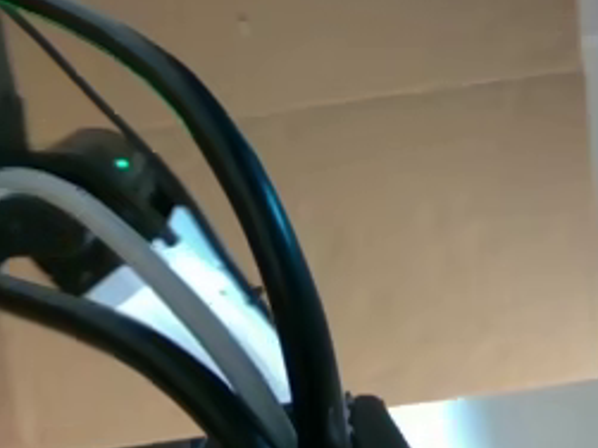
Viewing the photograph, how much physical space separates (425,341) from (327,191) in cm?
23.8

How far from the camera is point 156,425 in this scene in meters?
1.06

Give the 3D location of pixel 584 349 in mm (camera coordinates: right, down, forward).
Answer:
(379, 164, 1033)

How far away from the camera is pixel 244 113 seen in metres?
0.96

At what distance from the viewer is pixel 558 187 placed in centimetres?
98.4

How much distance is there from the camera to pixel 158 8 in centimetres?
93.5

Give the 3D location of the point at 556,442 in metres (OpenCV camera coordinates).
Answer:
(1.263, 1.063, 3.864)

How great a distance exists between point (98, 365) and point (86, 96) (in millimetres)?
353

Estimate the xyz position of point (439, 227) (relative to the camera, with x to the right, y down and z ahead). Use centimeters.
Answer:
(18.0, 0.3, 99.5)

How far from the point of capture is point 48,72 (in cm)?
95.3

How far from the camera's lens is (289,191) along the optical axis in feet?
3.23

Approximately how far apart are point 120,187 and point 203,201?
2.040 feet

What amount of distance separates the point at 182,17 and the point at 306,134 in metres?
0.21

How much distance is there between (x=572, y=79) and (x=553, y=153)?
0.313 feet

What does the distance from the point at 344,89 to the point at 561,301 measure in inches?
15.65

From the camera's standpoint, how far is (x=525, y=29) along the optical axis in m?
0.94

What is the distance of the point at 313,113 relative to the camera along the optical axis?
0.96m

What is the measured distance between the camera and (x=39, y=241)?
0.35m
